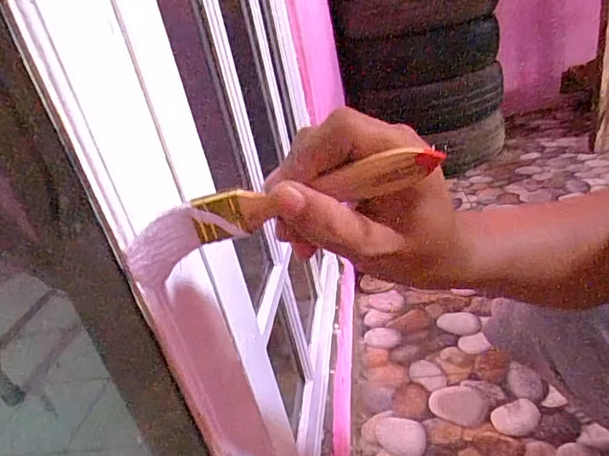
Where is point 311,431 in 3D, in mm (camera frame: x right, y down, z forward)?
(10, 291, 666)

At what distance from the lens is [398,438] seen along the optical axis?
32.61 inches

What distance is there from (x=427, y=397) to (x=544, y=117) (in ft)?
5.451

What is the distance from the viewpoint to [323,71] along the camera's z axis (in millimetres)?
1330

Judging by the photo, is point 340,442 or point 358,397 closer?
point 340,442

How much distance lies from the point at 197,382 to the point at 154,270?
0.282 ft

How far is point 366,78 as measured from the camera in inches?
66.28

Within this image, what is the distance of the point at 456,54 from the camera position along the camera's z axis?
70.72 inches

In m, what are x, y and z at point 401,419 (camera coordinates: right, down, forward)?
(0.178, 0.354, 0.858)

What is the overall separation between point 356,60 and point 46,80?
4.863 feet

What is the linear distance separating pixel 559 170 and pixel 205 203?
170.9 cm

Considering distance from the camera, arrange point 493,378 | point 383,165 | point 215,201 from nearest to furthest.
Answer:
point 383,165 → point 215,201 → point 493,378

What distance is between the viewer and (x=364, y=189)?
211mm

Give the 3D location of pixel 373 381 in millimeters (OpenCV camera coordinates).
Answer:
(139, 307, 931)

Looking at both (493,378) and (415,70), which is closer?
(493,378)

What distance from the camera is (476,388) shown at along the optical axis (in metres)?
0.882

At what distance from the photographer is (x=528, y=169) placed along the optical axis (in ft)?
5.519

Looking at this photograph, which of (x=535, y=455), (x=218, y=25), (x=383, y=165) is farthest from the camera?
(x=535, y=455)

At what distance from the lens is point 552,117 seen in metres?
2.055

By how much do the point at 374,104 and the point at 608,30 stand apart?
2.779 feet

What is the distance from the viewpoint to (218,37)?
0.490 m

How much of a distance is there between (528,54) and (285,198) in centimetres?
207.6
